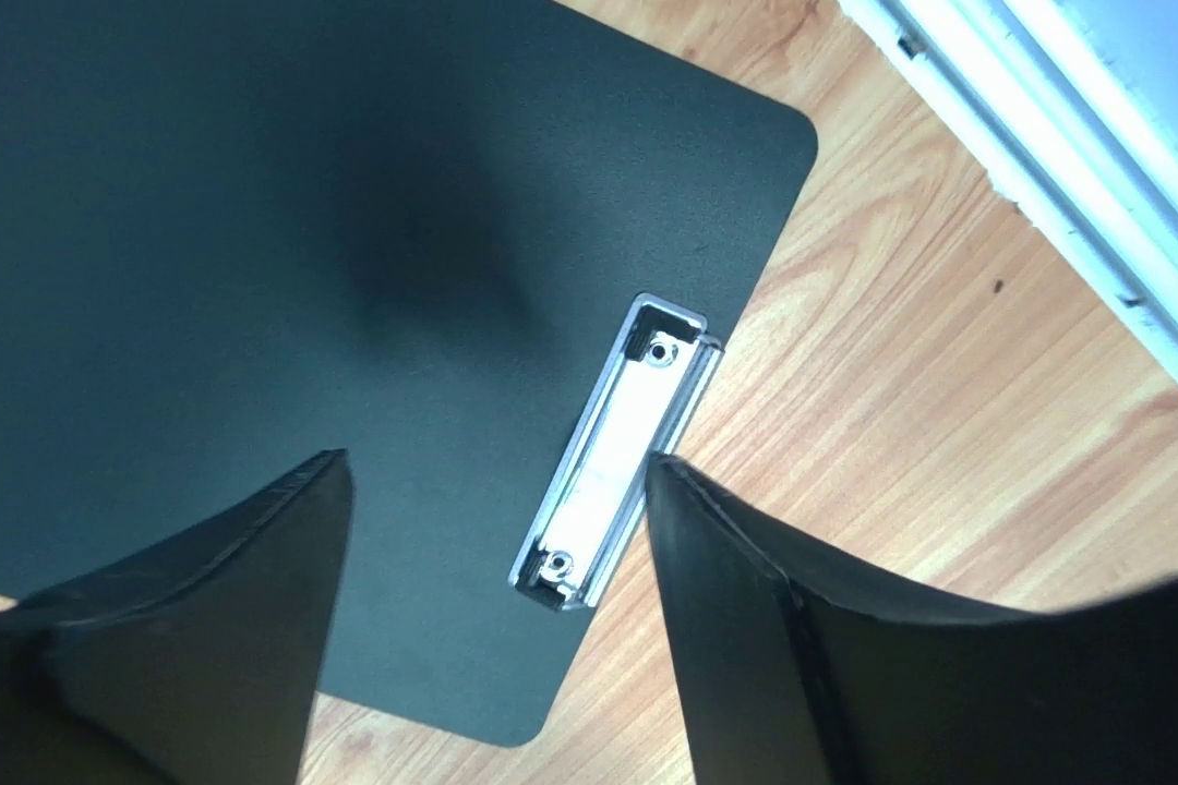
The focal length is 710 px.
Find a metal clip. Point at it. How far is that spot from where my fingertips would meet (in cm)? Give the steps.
Where the fingertips would meet: pixel (497, 471), depth: about 14.9 cm
Metal clip: pixel (666, 352), depth: about 20.5 cm
Ahead = object depth - fingertip depth = 20.5 - 14.9 = 5.6 cm
Right of the fingertips: about 4.9 cm
Down from the fingertips: about -2.8 cm
Total distance = sqrt(ahead^2 + right^2 + down^2) = sqrt(5.6^2 + 4.9^2 + (-2.8)^2) = 8.0 cm
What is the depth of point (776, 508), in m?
0.221
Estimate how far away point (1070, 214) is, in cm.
20.1
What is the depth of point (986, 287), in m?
0.204
